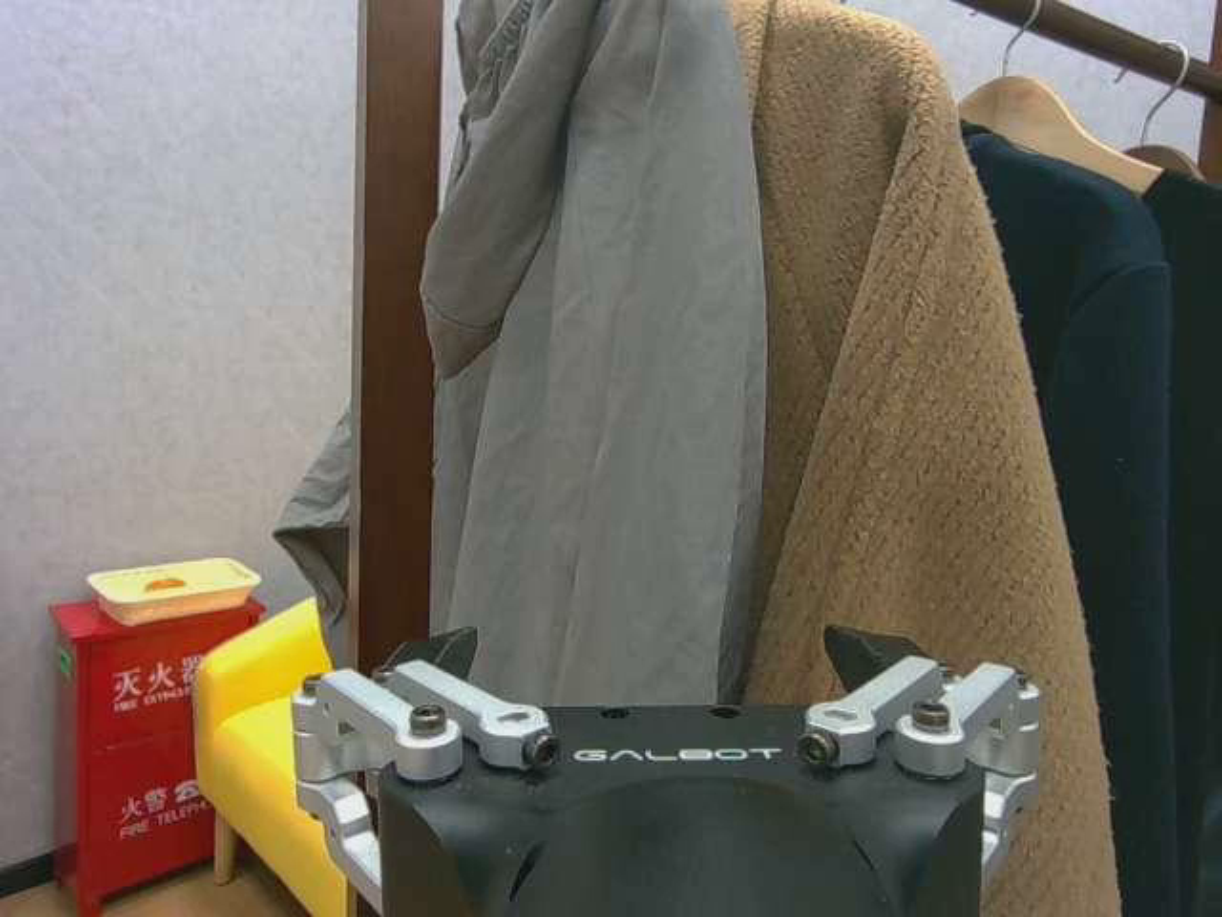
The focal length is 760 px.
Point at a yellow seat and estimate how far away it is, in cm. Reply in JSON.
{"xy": [266, 736], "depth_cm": 147.6}
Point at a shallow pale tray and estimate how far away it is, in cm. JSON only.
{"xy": [172, 589], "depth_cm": 157.2}
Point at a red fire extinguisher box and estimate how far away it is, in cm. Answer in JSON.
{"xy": [125, 763], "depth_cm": 150.4}
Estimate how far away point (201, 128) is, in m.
1.657
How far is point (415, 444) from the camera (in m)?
0.384
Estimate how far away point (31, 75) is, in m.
1.444
